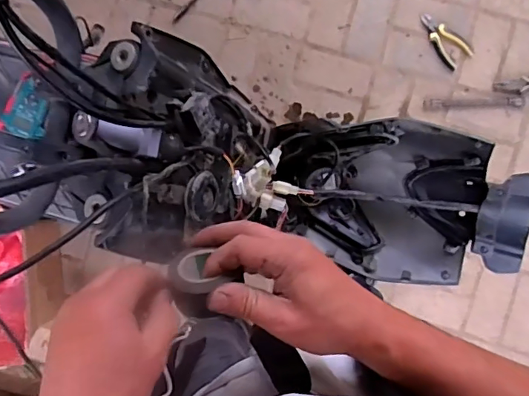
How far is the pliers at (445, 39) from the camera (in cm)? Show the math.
Edge pixels: (420, 18), (457, 63)
Real size across the view ≈ 15.5 cm
Size in the image = √((457 - 420)² + (63 - 18)²) = 58 px
Focal length ≈ 500 px
Distance from the camera = focal length × real size / size in the image = 500 × 15.5 / 58 = 133.6 cm
